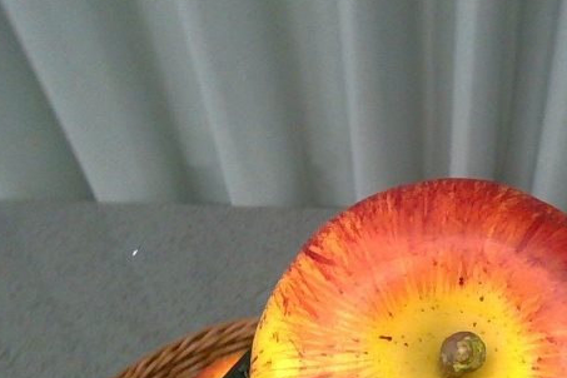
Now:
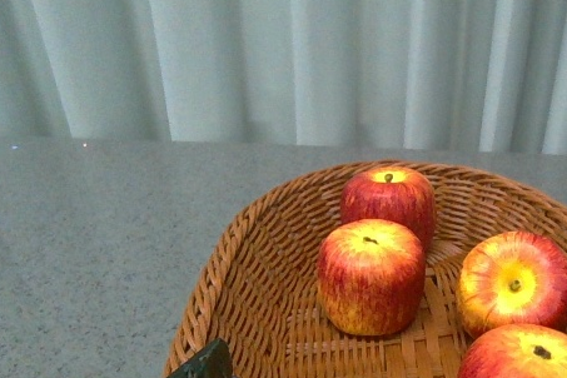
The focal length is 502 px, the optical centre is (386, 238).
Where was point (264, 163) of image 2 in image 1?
[186, 238]
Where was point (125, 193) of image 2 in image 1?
[12, 300]
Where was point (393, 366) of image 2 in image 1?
out of view
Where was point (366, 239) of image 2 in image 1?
out of view
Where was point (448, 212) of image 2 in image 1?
out of view
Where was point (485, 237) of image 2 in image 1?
out of view
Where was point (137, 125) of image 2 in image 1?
[63, 176]
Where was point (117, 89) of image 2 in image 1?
[30, 141]
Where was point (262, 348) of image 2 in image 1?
out of view
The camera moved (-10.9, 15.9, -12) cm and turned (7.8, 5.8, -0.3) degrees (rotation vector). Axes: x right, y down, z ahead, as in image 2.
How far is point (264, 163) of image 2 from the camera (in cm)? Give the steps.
In image 1: (186, 238)
Lens distortion: small
Without the rotation = (186, 238) rotated by (-7.8, -5.8, 0.3) degrees = (122, 307)
Shift in y = 307 − 163 = 144 px
Pixels from centre = 307 − 238 = 69 px
Depth = (focal length × move down − pixels from centre × move ahead) ÷ shift = (502 × 15.9 − 69 × (-12)) ÷ 144 = (7981.8 − (-828)) ÷ 144 = 8809.8 ÷ 144 = 61.2 cm
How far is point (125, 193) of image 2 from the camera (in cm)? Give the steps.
In image 1: (12, 300)
Lens distortion: small
Without the rotation = (12, 300) rotated by (-7.8, -5.8, 0.3) degrees = (-87, 378)
Shift in x = -87 − 125 = -212 px
Pixels from centre = -87 − 386 = -473 px
Depth = (focal length × move right − pixels from centre × move ahead) ÷ shift = (502 × (-10.9) − (-473) × (-12)) ÷ (-212) = (-5471.8 − 5676) ÷ (-212) = -11147.8 ÷ (-212) = 52.6 cm
